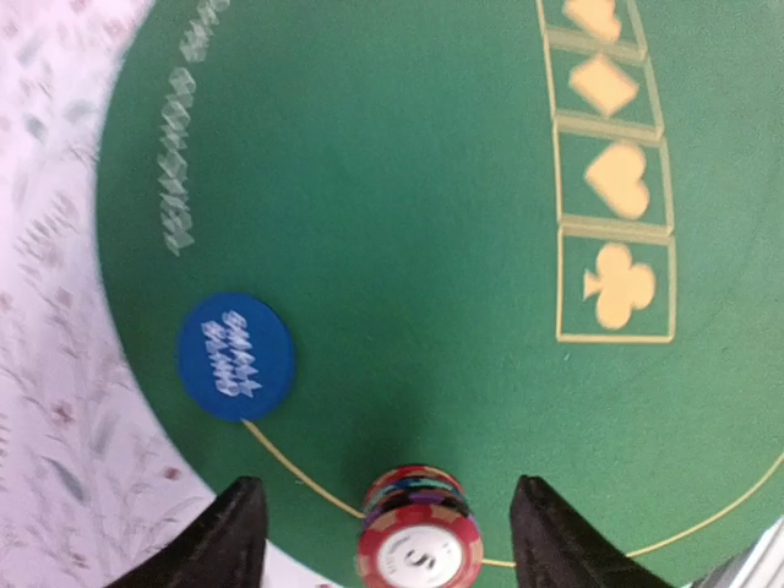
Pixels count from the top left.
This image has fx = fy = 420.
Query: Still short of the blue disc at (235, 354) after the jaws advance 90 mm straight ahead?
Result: nope
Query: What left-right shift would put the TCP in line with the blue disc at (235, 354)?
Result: 2.3 in left
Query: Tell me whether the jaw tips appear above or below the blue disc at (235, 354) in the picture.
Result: below
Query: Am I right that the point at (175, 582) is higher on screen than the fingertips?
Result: nope
